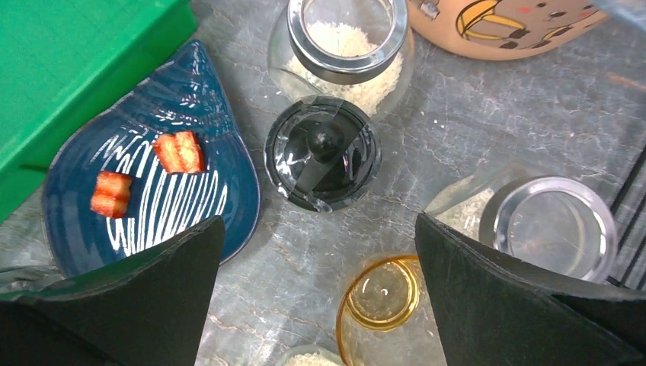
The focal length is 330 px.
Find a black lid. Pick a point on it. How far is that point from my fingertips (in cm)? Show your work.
Where the fingertips would meet: pixel (318, 222), depth ≈ 14.9 cm
Black lid: pixel (321, 145), depth ≈ 13.5 cm
Forward = object depth − fingertip depth = 13.5 − 14.9 = -1.4 cm
Right of the fingertips ≈ 0.2 cm
Down from the fingertips ≈ -3.3 cm
Distance = √(forward² + right² + down²) = √((-1.4)² + 0.2² + (-3.3)²) = 3.6 cm
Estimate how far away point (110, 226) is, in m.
0.260
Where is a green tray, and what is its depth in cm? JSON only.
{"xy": [84, 46], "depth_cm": 28.1}
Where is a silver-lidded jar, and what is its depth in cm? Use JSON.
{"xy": [521, 209], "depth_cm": 17.7}
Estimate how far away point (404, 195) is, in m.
0.280
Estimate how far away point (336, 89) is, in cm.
20.1
